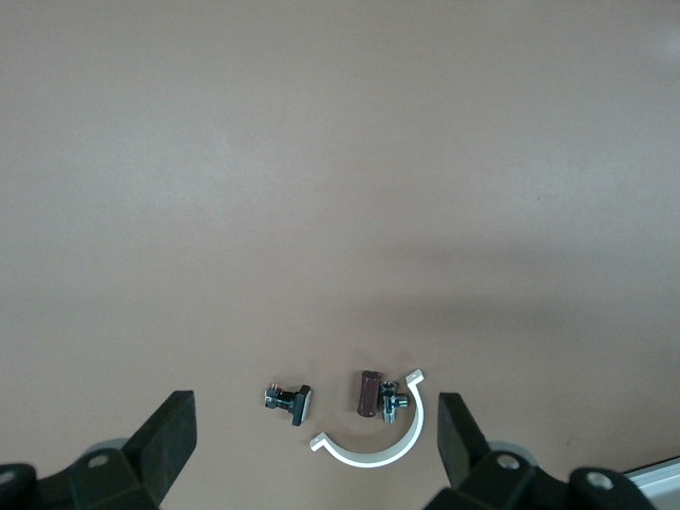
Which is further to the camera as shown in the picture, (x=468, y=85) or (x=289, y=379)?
(x=289, y=379)

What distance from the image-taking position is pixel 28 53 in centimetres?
55.4

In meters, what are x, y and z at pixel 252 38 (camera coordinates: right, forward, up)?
(-0.118, 0.559, 0.292)

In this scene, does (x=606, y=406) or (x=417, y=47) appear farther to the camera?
(x=606, y=406)

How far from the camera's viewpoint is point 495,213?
23.34 inches

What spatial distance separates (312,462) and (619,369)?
0.49 metres

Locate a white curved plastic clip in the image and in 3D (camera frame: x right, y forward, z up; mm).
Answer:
(383,459), at (66, 614, -308)

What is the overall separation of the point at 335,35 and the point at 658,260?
571mm

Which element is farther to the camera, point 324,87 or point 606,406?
point 606,406

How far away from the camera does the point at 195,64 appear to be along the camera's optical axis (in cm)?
56.1

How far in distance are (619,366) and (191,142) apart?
71.8cm

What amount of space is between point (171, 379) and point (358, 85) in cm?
50.2

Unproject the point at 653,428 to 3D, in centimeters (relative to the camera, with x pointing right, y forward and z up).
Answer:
(49.4, 63.7, -27.3)

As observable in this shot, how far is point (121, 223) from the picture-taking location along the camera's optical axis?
58.2 centimetres

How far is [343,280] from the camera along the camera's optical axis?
0.60 meters

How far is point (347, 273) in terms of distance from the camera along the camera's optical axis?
1.961 feet

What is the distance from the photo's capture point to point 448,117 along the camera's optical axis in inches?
22.68

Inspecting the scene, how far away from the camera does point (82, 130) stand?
56.7cm
